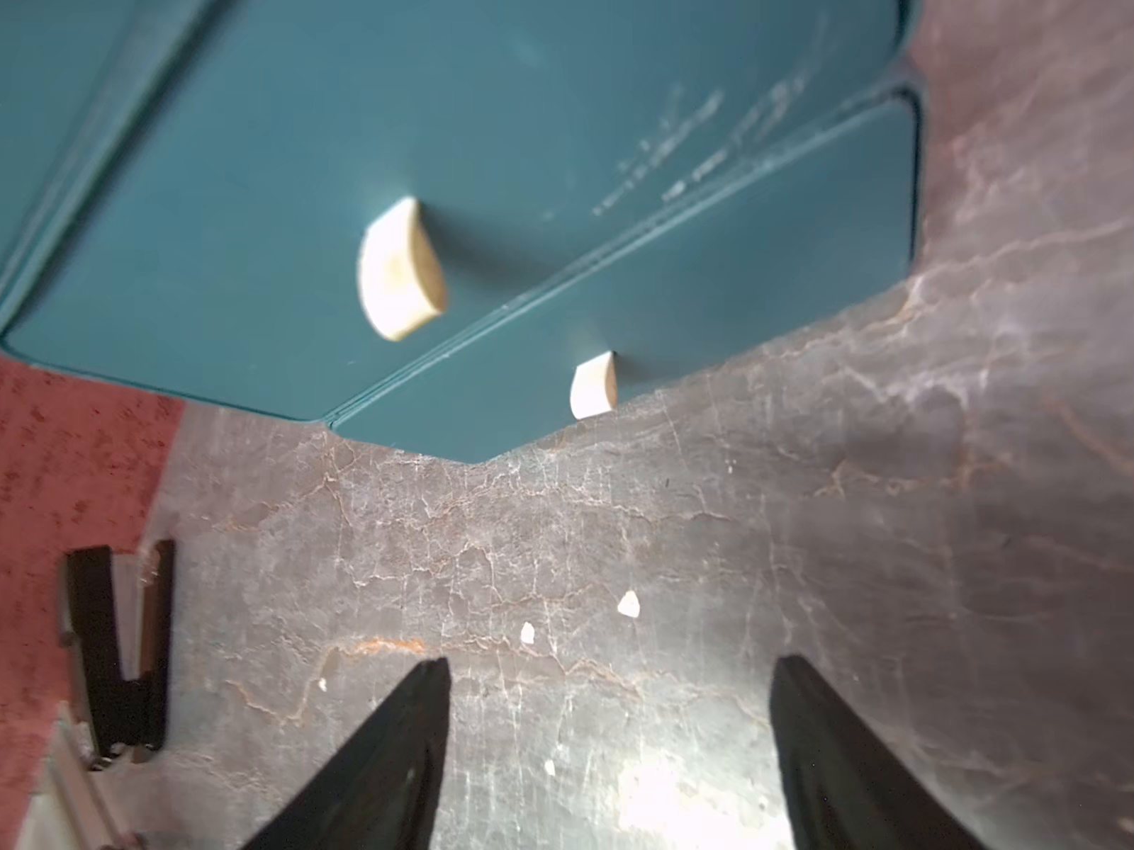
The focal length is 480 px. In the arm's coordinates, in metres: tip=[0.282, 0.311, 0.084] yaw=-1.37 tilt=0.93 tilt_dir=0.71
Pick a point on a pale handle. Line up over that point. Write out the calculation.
Pale handle: pixel (402, 268)
Spot straight below the gripper: (728, 649)
Error right in the image ≈ -0.013 m
Error up in the image ≈ 0.070 m
Image right, in the arm's axes = (cos(yaw), sin(yaw)) = (cos(-1.37), sin(-1.37)) = (0.199, -0.980)
Image up, in the arm's axes = (-sin(yaw), cos(yaw)) = (0.980, 0.199)
Move = error right × image right + error up × image up = -0.013 × (0.199, -0.980) + 0.070 × (0.980, 0.199) = (0.066, 0.027) m
Goal = tip + move = (0.282, 0.311) + (0.066, 0.027) = (0.348, 0.338) m
Distance to move = √(0.066² + 0.027²) = 0.071 m
Lined up before moving (within 0.02 m)? 0.071 ≥ 0.02, so no
